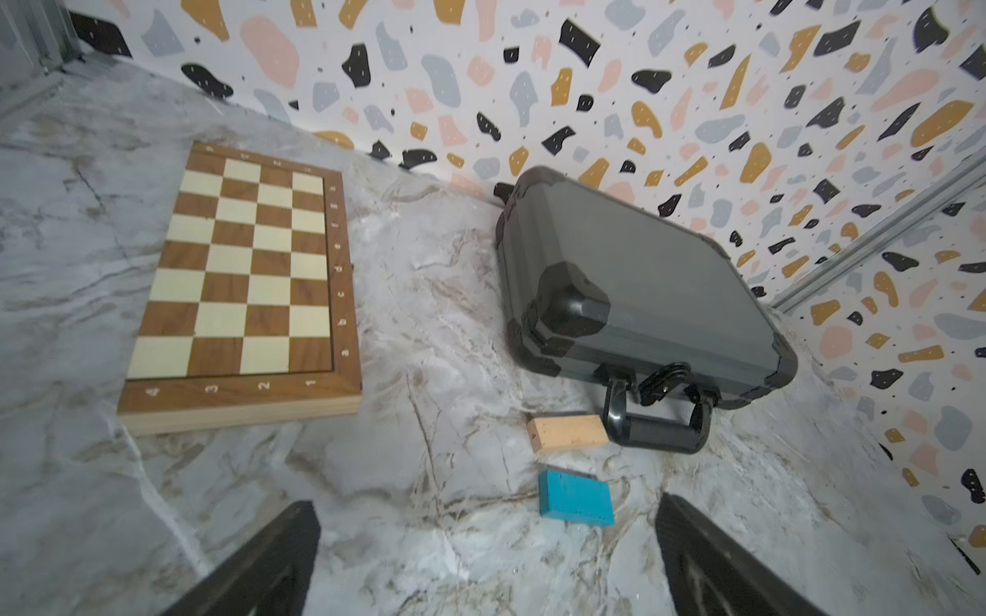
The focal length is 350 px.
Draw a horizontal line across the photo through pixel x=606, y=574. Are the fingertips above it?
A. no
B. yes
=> B. yes
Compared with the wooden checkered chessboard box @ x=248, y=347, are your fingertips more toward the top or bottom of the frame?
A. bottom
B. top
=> A. bottom
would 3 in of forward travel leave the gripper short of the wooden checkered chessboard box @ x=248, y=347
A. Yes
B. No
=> A. Yes
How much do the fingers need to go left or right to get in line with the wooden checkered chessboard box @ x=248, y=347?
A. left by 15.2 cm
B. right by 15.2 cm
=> A. left by 15.2 cm
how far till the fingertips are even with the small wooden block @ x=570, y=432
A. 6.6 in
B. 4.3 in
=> A. 6.6 in
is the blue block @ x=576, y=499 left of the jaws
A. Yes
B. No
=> B. No
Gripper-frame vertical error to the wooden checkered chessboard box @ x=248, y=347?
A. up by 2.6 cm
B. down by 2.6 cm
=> B. down by 2.6 cm
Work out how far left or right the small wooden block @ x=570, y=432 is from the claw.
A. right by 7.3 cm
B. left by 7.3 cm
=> A. right by 7.3 cm
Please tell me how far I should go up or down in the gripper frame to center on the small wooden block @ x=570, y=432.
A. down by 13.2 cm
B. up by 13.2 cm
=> A. down by 13.2 cm
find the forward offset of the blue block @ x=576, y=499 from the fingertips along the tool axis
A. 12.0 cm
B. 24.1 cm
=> A. 12.0 cm
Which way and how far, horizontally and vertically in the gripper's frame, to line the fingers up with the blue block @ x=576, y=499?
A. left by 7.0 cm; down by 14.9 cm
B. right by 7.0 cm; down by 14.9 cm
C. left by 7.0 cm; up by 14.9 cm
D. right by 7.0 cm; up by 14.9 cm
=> B. right by 7.0 cm; down by 14.9 cm
